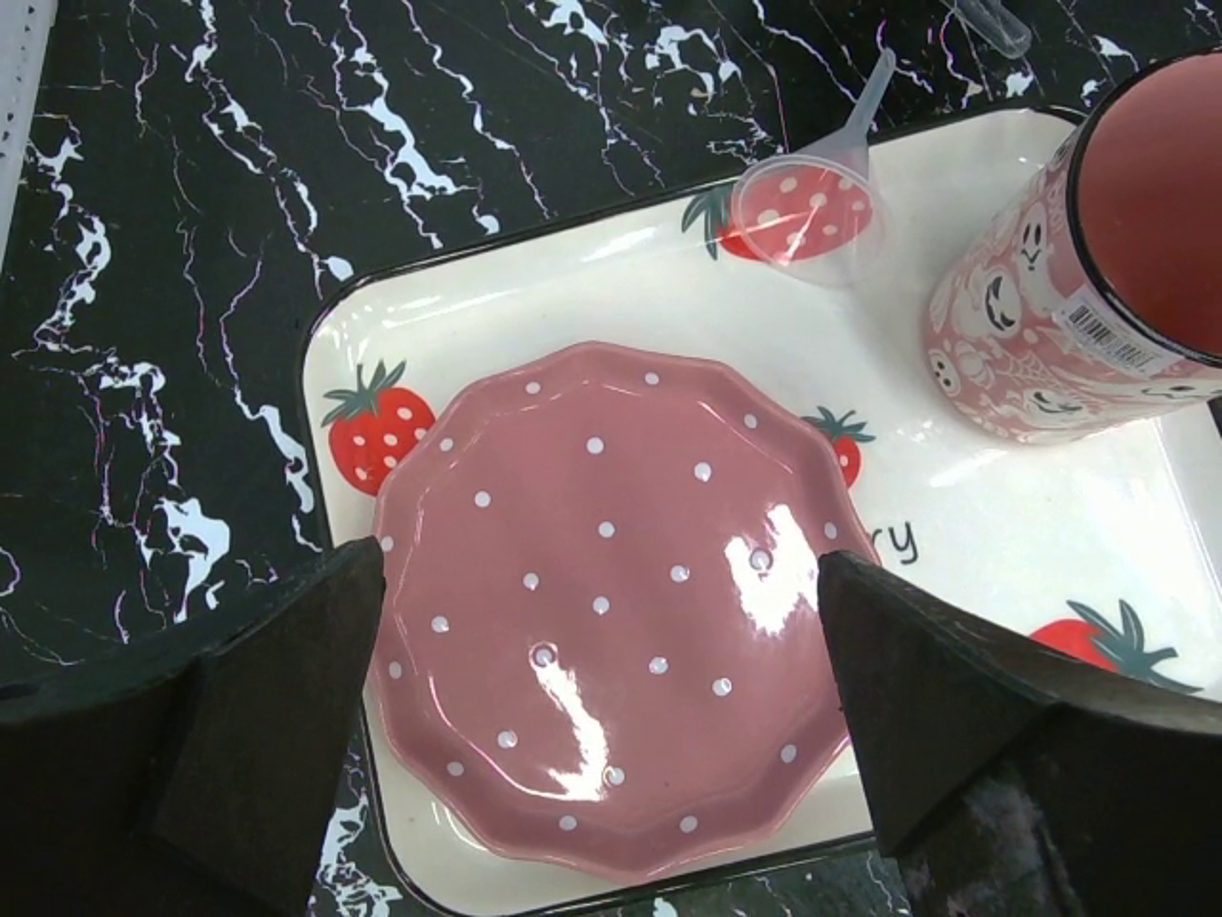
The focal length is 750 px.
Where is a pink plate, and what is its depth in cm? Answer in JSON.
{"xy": [604, 682], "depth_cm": 28.5}
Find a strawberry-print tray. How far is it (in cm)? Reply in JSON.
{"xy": [1083, 545], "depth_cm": 28.5}
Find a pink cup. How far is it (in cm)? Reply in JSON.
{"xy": [1075, 323], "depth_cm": 19.7}
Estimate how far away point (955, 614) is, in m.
0.107
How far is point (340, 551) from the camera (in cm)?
13.3
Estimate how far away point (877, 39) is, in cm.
32.7
